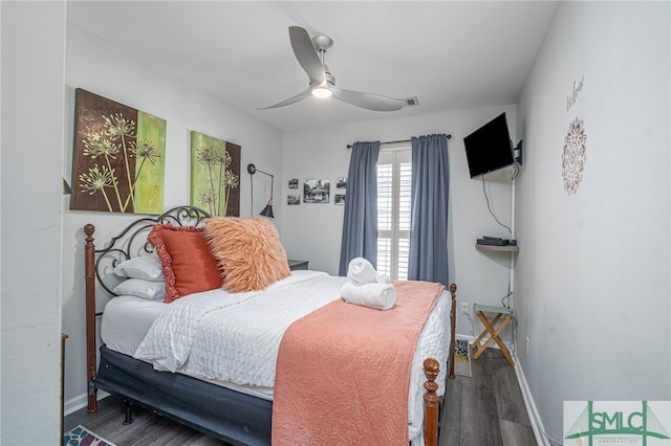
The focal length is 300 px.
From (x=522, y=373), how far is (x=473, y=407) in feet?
2.09

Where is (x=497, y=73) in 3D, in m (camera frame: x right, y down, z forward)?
(1.40, -1.29, 2.63)

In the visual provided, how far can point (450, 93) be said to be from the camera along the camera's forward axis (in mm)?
3043

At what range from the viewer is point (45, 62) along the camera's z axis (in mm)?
458

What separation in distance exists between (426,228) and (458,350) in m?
1.31

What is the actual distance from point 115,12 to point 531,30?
2.69m

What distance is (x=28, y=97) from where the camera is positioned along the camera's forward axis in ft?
1.47

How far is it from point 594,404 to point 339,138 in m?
3.53

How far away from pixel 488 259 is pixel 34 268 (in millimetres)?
3601

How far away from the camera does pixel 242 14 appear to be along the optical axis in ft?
6.32

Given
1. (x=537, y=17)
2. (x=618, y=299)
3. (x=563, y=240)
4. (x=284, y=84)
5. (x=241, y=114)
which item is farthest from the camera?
(x=241, y=114)

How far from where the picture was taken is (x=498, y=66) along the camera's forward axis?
98.9 inches

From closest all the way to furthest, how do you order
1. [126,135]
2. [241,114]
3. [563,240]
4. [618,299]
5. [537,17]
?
[618,299]
[563,240]
[537,17]
[126,135]
[241,114]

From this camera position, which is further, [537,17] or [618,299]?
[537,17]

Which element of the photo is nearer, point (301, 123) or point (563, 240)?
point (563, 240)

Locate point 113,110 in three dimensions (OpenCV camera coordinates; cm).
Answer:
(-163, -83, 223)

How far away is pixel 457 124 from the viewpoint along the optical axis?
11.3ft

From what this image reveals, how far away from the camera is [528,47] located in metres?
2.23

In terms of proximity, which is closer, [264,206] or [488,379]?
[488,379]

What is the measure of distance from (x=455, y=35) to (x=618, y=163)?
1.52 meters

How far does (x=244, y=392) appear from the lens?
1550mm

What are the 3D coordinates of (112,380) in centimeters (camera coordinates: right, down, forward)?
(-146, 103, 199)

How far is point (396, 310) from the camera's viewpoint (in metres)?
1.81
